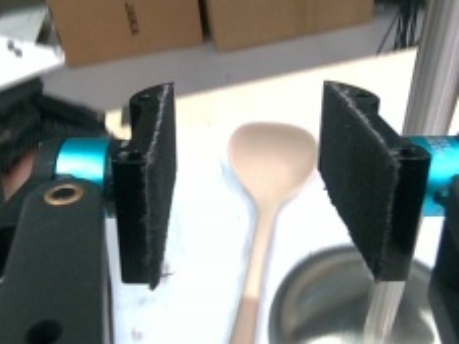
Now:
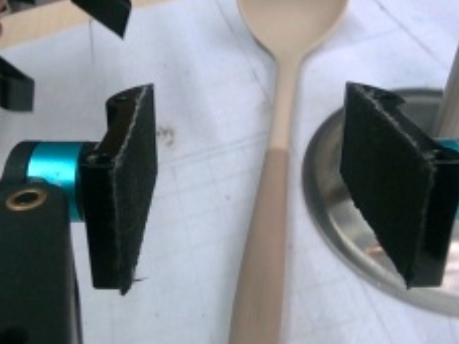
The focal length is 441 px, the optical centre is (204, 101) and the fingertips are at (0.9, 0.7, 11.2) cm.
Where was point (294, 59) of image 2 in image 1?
[272, 207]
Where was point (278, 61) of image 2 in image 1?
[258, 208]
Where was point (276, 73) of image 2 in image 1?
[256, 220]
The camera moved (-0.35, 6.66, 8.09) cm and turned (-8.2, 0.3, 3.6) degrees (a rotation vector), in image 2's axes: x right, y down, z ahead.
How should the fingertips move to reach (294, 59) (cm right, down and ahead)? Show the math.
Same point in image 1: (272, 207)
Lens distortion: small
With the camera's turn undone = (272, 207) rotated by (8.2, -0.3, -3.6) degrees = (273, 138)
Parallax in y = 138 - 59 = 79 px
Pixels from centre = 138 - 101 = 37 px
Depth = (focal length · move down - pixels from centre · move ahead) / parallax = (441 · 6.66 - 37 · 8.09) / 79 = (2937.06 - 299.33) / 79 = 2637.73 / 79 = 33.4 cm
Right of the camera = (x - centre x) · depth / focal length = (294 - 204) · 33.4 / 441 = 6.8 cm
Down from the camera = (y - centre y) · depth / focal length = (59 - 101) · 33.4 / 441 = -3.2 cm
Offset = (right, down, depth) - fingertips = (6.8, -3.2, 33.4) - (0.9, 0.7, 11.2) = (5.9, -3.9, 22.2) cm
Between the fingers? no
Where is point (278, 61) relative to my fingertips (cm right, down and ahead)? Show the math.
Same point in image 1: (258, 208)
Lens distortion: small
With the camera's turn undone = (258, 208) rotated by (8.2, -0.3, -3.6) degrees = (259, 140)
Parallax in y = 140 - 61 = 79 px
Pixels from centre = 140 - 101 = 39 px
Depth = (focal length · move down - pixels from centre · move ahead) / parallax = (441 · 6.66 - 39 · 8.09) / 79 = (2937.06 - 315.51) / 79 = 2621.55 / 79 = 33.2 cm
Right of the camera = (x - centre x) · depth / focal length = (278 - 204) · 33.2 / 441 = 5.6 cm
Down from the camera = (y - centre y) · depth / focal length = (61 - 101) · 33.2 / 441 = -3.0 cm
Offset = (right, down, depth) - fingertips = (5.6, -3.0, 33.2) - (0.9, 0.7, 11.2) = (4.7, -3.7, 22.0) cm
Between the fingers? no
